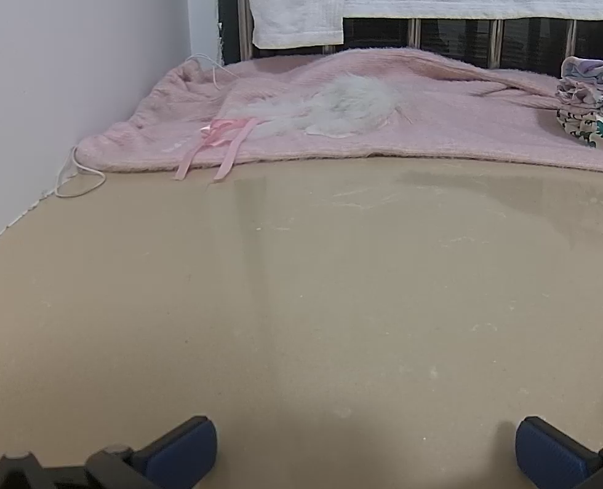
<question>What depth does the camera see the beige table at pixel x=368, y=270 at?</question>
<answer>The camera is 10.8 inches from the beige table at pixel x=368, y=270.</answer>
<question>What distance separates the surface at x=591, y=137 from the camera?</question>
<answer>Somewhere near 17.8 inches.</answer>
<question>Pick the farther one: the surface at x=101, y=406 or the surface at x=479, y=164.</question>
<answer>My answer is the surface at x=479, y=164.</answer>
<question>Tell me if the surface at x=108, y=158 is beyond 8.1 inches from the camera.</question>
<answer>yes</answer>
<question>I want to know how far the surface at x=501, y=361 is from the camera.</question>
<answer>7.8 inches.</answer>
